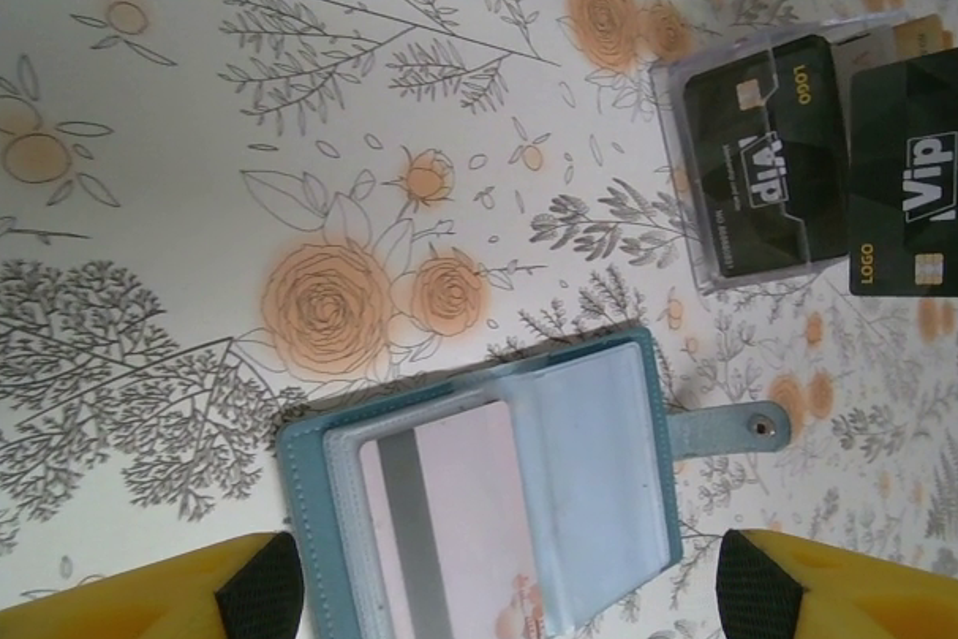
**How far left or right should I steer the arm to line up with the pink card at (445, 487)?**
Should be 1.8 cm left.

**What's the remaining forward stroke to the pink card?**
Estimated 8.1 cm.

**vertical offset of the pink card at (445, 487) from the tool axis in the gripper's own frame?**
Shift 5.4 cm down.

